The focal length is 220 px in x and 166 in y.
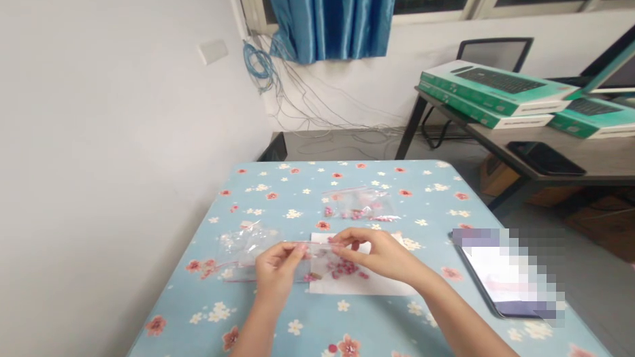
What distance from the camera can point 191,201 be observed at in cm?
68.9

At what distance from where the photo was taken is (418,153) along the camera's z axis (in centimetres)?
183.4

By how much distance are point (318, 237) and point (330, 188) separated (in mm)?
168

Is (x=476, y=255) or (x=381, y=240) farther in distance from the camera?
(x=476, y=255)

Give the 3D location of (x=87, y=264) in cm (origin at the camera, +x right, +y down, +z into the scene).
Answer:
(-55.6, 27.8, 49.9)

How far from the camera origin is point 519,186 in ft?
1.717

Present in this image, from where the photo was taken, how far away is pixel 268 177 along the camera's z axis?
57.4cm

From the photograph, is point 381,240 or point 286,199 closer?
point 381,240

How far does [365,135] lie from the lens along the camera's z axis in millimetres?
2043

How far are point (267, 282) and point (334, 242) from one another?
0.113 meters

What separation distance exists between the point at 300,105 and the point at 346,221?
1.759 m

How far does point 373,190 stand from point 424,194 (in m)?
0.112

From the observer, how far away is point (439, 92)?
85.3cm

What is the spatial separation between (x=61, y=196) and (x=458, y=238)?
95.5cm

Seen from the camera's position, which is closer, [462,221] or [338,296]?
[338,296]

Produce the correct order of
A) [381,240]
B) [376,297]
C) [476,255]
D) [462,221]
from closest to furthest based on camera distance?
1. [381,240]
2. [376,297]
3. [476,255]
4. [462,221]

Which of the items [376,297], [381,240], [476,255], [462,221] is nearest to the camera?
[381,240]

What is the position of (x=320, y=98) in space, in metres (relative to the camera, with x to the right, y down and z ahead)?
(0.024, -0.909, 1.840)

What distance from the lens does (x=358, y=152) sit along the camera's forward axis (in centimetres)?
180.3

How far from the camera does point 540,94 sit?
1.948 ft

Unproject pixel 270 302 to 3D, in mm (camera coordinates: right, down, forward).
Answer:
(-59, 205, 271)

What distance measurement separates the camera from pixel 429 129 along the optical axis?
2.009 m

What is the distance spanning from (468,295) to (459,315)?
0.126 metres
